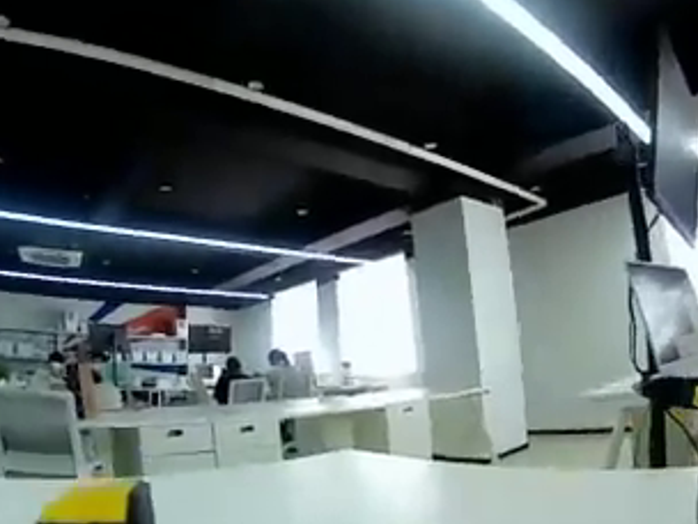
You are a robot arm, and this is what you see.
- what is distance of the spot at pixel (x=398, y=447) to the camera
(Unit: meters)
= 3.086
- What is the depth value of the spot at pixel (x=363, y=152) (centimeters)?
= 419.8
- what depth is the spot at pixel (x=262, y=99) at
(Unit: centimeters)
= 299.9
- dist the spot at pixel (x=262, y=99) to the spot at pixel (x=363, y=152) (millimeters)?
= 1392
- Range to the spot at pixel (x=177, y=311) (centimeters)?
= 744.5
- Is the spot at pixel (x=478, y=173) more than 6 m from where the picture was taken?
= nope
